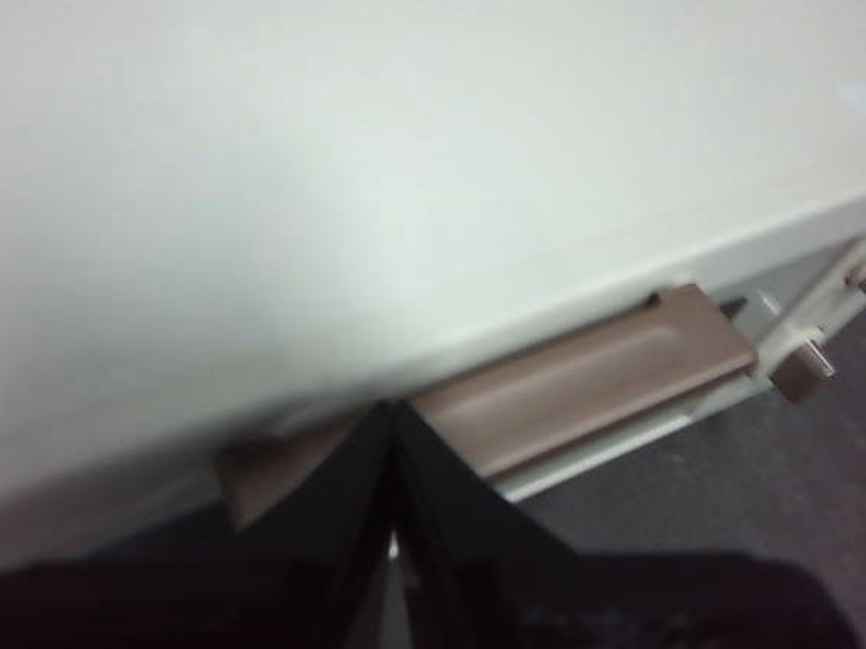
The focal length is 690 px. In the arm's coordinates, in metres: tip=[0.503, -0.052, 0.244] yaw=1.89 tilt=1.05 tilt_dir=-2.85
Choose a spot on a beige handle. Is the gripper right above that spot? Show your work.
Beige handle: pixel (578, 392)
Spot straight below the gripper: (391, 499)
Gap right in the image ≈ 0.046 m
Gap up in the image ≈ 0.032 m
Image right, in the arm's axes = (cos(yaw), sin(yaw)) = (cos(1.89), sin(1.89)) = (-0.314, 0.949)
Image up, in the arm's axes = (-sin(yaw), cos(yaw)) = (-0.949, -0.314)
Move = gap right × image right + gap up × image up = 0.046 × (-0.314, 0.949) + 0.032 × (-0.949, -0.314) = (-0.045, 0.034) m
New position = tip + move = (0.503, -0.052) + (-0.045, 0.034) = (0.458, -0.018) m
Length of the move = √((-0.045)² + 0.034²) = 0.056 m
Lined up (within 0.02 m)? 0.056 ≥ 0.02, so no
